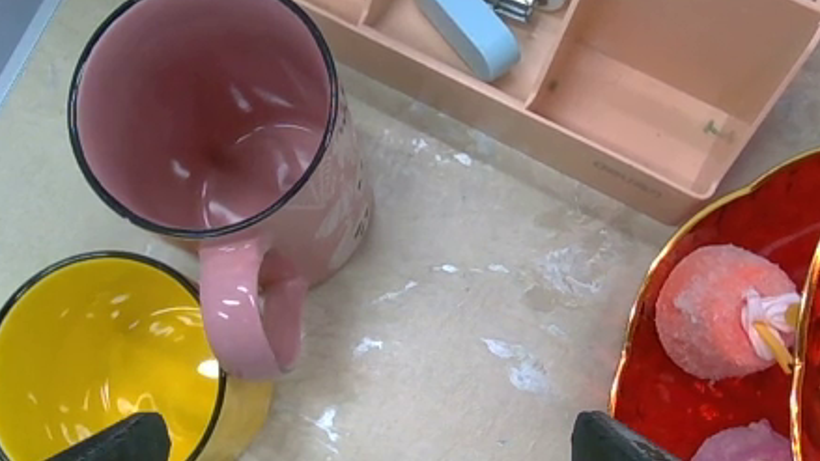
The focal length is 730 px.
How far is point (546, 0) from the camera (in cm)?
30.9
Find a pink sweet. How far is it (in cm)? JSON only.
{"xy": [703, 295], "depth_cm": 28.6}
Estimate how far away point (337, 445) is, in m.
0.326
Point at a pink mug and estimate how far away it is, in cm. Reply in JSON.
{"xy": [213, 137], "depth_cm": 31.3}
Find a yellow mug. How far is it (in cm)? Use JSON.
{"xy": [96, 342], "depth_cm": 30.7}
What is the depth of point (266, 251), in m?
0.234
